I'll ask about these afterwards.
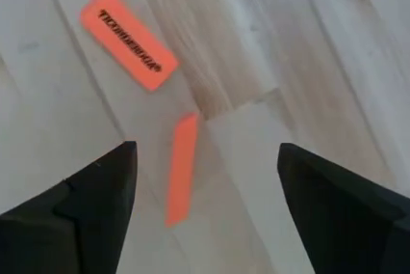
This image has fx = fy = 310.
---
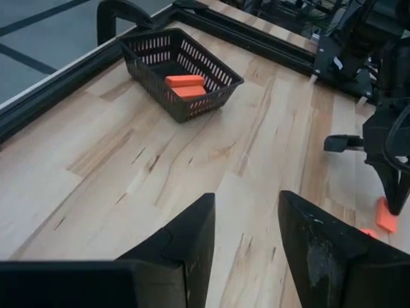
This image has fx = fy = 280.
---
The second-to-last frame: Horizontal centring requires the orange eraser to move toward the right.
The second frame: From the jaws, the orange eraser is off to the right as seen in the photo.
